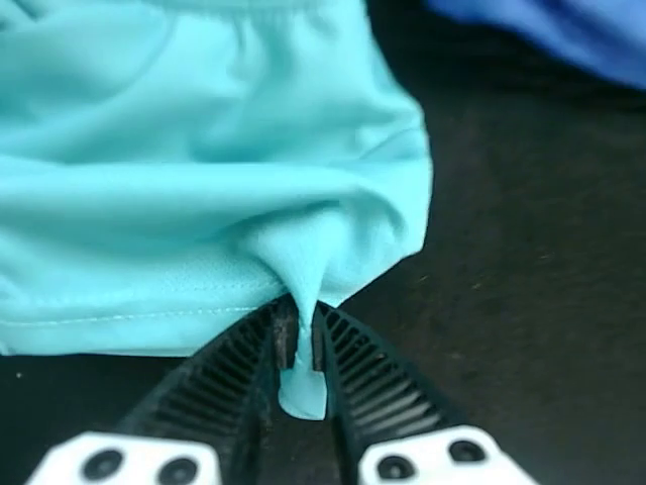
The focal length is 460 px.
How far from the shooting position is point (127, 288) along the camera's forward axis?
0.133 m

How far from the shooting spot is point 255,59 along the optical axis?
13.7cm

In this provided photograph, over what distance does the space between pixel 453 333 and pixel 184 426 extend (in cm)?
10.9

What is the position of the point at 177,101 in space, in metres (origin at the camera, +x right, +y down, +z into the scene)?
(-0.040, -0.039, 0.132)

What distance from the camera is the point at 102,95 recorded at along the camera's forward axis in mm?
131

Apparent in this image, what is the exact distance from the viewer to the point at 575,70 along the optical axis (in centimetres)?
16.2

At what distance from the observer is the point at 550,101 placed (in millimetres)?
164

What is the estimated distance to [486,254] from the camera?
165mm

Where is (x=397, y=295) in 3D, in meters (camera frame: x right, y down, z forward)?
(0.028, 0.021, 0.160)

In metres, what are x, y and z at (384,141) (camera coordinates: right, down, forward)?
(0.021, -0.029, 0.144)

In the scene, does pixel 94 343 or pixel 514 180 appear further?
pixel 514 180

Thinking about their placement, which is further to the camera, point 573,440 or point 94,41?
point 573,440

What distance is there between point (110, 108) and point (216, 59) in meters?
0.033

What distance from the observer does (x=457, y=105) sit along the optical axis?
15.8 cm

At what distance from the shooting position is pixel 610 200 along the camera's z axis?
17.2 cm

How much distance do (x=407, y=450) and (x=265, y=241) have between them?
7.3 cm

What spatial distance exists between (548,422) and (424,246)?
8.6cm

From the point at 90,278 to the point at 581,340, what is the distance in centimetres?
17.4

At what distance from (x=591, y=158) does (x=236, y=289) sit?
0.136 m

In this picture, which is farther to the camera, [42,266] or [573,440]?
[573,440]

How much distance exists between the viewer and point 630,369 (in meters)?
0.181
